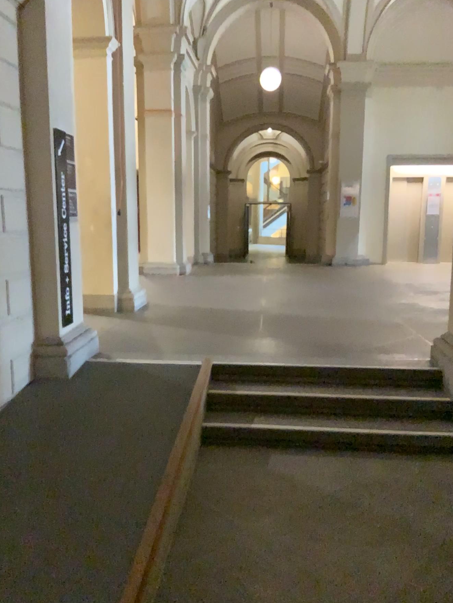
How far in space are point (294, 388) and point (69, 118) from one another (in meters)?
2.73

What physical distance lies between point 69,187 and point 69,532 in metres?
2.76

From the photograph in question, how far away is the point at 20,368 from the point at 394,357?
2942 millimetres

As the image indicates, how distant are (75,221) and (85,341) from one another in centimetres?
98

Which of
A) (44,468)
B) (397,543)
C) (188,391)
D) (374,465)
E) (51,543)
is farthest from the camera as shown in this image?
(188,391)

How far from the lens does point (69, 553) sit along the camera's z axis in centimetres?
228

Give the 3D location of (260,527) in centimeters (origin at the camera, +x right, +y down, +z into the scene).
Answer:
(17, 116, 284)

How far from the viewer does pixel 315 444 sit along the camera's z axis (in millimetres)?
3822

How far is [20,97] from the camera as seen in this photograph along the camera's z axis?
12.8ft

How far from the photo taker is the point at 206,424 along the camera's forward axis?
4050 mm

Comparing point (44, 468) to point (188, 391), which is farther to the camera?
point (188, 391)

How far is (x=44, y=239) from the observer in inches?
164

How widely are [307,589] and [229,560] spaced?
38 centimetres

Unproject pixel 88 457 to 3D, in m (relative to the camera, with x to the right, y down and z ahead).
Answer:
(-0.76, 0.86, 3.01)

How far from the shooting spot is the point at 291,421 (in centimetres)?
401

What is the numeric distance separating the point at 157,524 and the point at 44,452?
98cm

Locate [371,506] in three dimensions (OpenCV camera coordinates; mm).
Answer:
(797, 1130, 3054)

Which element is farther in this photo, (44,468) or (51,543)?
(44,468)

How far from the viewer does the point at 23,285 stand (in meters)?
3.95

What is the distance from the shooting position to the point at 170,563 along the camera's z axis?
2.54 m

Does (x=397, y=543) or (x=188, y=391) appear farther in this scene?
(x=188, y=391)

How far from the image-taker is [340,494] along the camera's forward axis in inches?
125

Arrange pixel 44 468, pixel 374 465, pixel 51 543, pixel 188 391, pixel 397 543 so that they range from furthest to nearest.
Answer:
pixel 188 391 → pixel 374 465 → pixel 44 468 → pixel 397 543 → pixel 51 543
